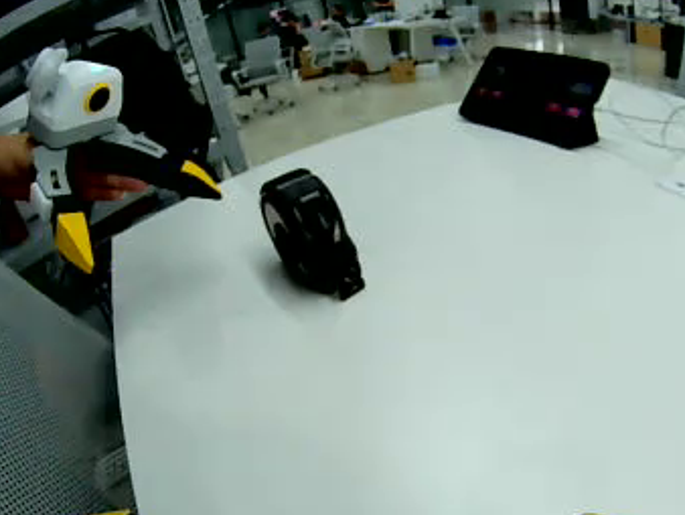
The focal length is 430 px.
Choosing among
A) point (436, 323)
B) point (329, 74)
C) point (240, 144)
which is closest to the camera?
point (436, 323)

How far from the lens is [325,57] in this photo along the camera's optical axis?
4.666 m

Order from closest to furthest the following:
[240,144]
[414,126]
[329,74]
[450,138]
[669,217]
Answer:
[669,217]
[450,138]
[414,126]
[240,144]
[329,74]

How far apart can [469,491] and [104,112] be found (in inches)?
14.79

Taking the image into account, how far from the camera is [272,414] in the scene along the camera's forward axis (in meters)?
0.241

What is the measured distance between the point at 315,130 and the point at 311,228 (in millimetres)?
2823

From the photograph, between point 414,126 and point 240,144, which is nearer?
point 414,126

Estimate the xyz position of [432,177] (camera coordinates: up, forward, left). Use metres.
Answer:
(0.088, 0.453, -0.097)

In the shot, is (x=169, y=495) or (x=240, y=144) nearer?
(x=169, y=495)

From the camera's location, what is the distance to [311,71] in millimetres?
4715

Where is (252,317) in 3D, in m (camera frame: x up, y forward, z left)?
(-0.045, 0.323, 0.069)

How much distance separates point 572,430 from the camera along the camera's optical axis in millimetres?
191

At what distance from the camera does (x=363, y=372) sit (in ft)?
0.839

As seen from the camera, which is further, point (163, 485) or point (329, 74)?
point (329, 74)

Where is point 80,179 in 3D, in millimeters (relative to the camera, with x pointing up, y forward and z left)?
(76, 329, 233)

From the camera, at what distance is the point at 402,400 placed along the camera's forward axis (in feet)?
0.761

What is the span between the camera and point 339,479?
19.8 cm

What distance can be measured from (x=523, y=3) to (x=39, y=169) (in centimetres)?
618.6

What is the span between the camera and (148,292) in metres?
0.402

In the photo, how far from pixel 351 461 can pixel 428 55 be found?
440.1cm

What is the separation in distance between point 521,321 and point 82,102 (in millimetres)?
364

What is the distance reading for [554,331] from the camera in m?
0.250

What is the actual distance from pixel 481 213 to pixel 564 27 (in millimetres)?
5901
